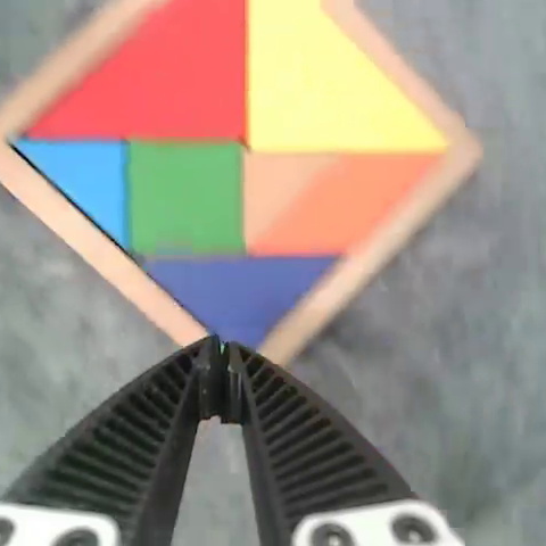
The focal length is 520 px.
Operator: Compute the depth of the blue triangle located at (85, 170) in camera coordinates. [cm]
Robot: 15.5
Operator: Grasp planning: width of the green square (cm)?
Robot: 3.4
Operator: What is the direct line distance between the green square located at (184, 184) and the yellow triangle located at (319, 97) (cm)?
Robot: 5.0
